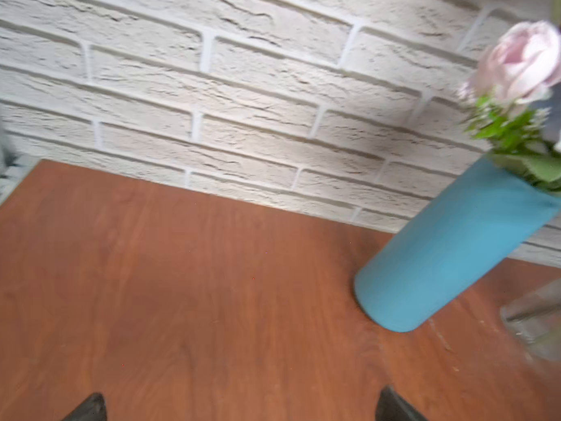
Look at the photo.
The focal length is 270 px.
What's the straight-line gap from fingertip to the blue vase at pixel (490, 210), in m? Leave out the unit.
0.295
